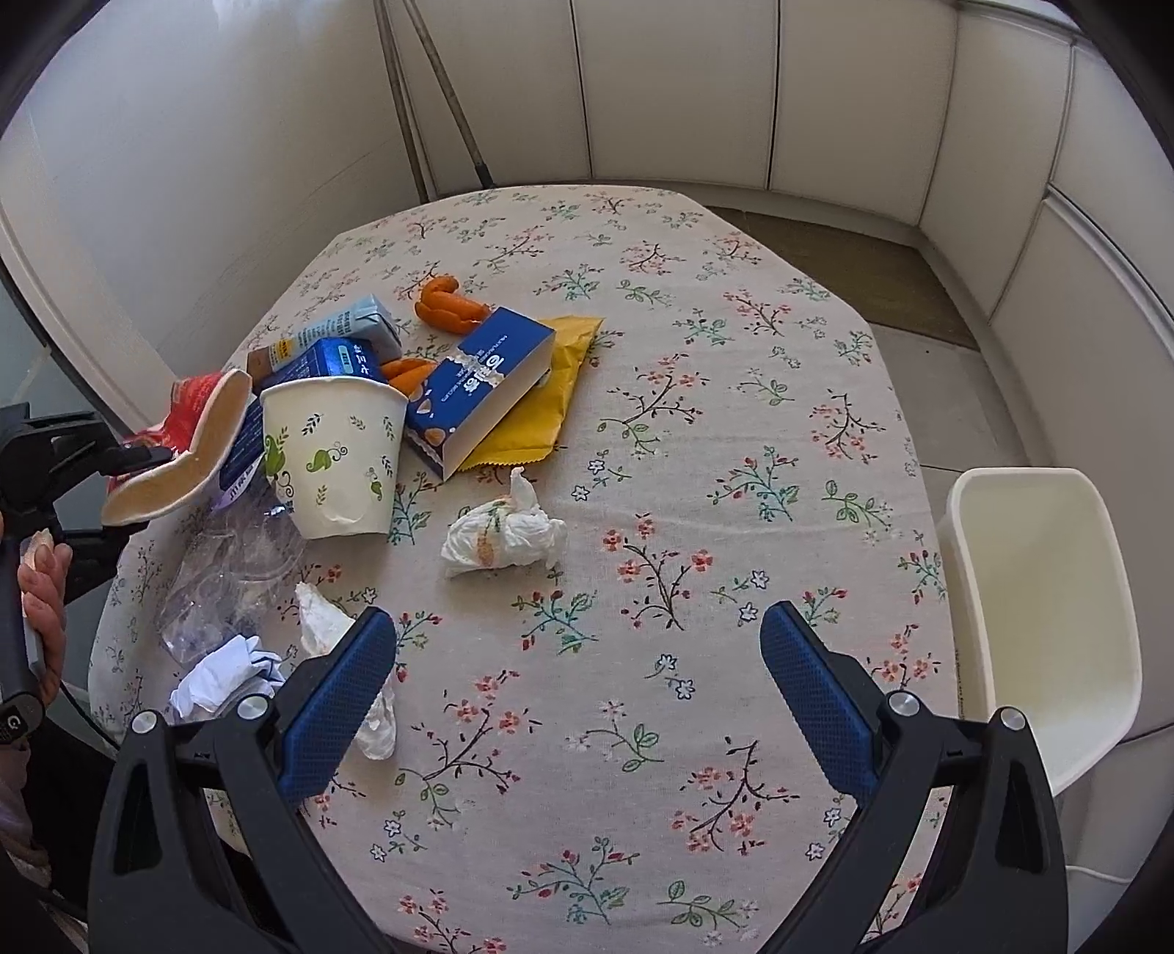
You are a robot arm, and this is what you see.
If the paper cup at x=332, y=432 slid steadily rightward across the picture while the yellow packet at x=527, y=432 stayed put, would their side-to-side gap shrink at first?

yes

Trimming the picture from its right side, which would disappear sooner: the yellow packet at x=527, y=432 or the paper cup at x=332, y=432?

the yellow packet

